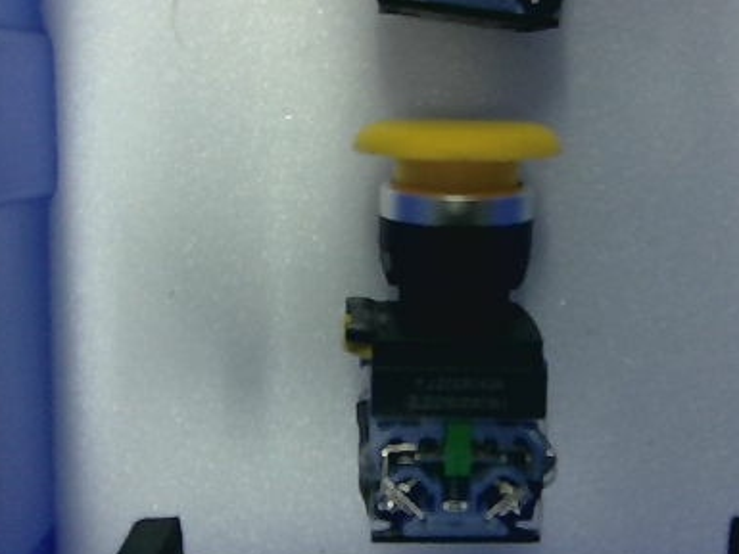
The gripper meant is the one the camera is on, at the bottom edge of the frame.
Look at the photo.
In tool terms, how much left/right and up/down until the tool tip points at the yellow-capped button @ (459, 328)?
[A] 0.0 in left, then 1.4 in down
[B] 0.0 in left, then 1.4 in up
[B]

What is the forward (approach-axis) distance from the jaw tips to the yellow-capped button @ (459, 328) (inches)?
0.3 in.

